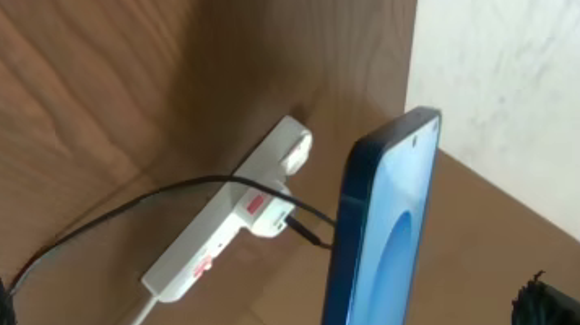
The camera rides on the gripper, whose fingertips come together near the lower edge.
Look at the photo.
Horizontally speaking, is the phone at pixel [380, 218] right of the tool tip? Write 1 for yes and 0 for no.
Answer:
1
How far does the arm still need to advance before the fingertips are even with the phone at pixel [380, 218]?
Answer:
4.1 cm
